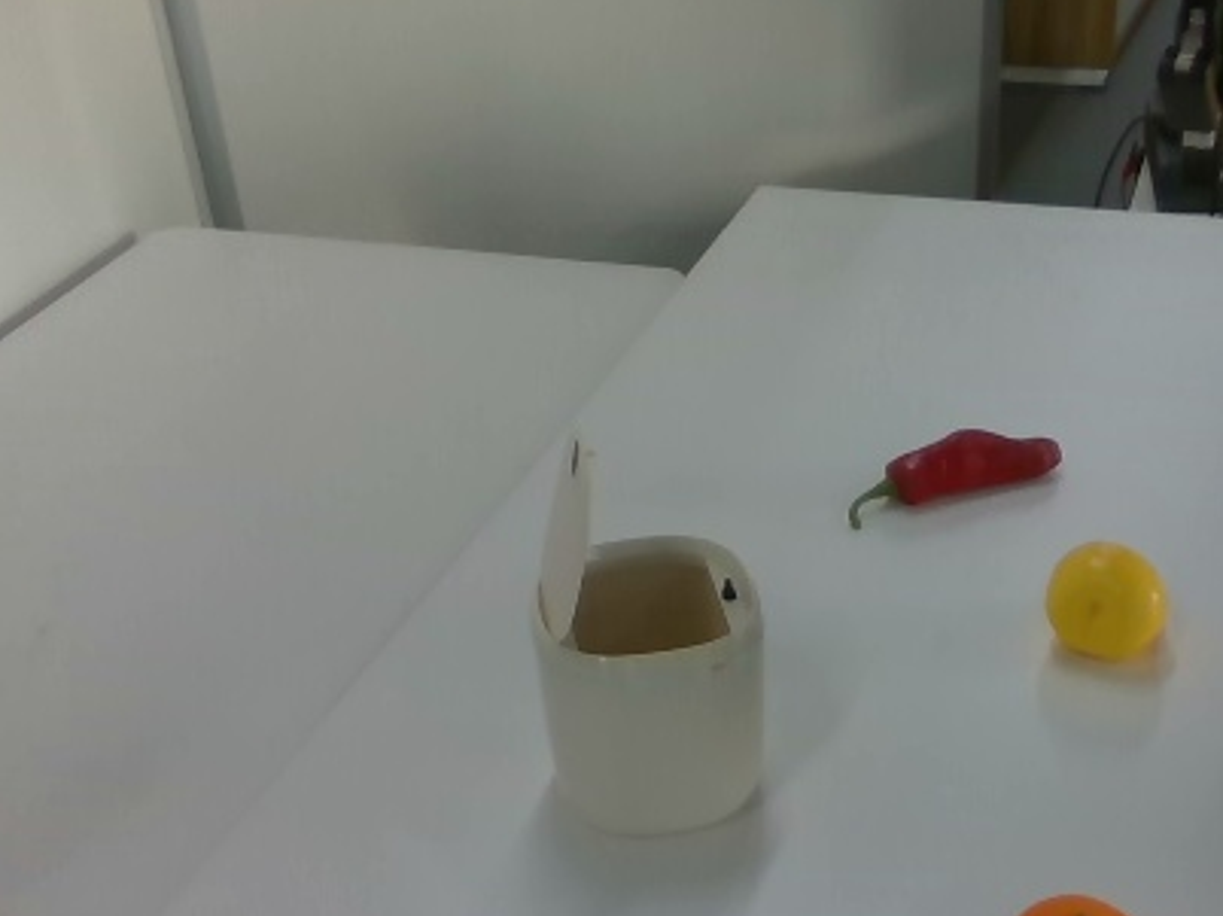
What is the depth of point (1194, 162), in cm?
108.2
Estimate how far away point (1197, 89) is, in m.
1.014
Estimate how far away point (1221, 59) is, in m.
1.031
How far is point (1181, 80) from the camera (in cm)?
101.1
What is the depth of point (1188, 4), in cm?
100.7
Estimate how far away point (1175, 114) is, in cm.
104.5
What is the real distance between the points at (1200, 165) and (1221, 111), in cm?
3.7
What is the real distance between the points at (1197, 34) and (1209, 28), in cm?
0.7
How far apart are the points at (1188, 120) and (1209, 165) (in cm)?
3.9
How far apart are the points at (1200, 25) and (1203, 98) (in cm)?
3.8
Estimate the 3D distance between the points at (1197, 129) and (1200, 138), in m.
0.011
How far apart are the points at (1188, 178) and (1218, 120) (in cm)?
5.0
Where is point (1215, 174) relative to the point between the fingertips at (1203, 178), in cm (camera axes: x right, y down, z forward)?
0.3, 0.2, -1.3
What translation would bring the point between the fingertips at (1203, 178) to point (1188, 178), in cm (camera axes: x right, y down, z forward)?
-1.2, 0.3, -0.9
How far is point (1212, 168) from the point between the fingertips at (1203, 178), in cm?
1.5
